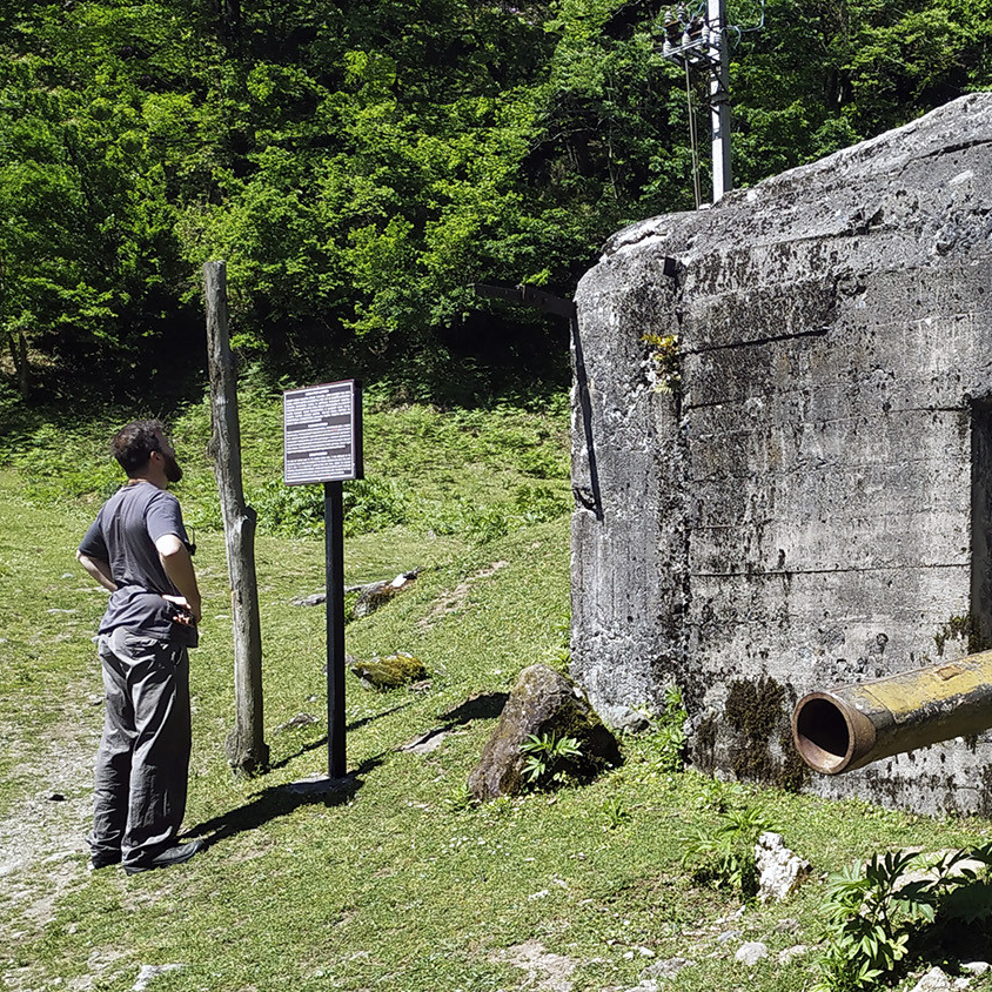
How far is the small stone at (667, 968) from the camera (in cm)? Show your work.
Endpoints: (639, 974), (694, 962)
Physical size: about 18.8 cm
Size in the image = sqrt((694 - 639)^2 + (974 - 962)^2) = 56 px
Focal length: about 1240 px
Depth = focal length * physical size / size in the image = 1240 * 18.8 / 56 = 416.3 cm
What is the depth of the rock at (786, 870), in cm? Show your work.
Endpoints: (776, 832), (776, 899)
Physical size: about 25.2 cm
Size in the image = 899 - 832 = 67 px
Depth = focal length * physical size / size in the image = 1240 * 25.2 / 67 = 466.4 cm
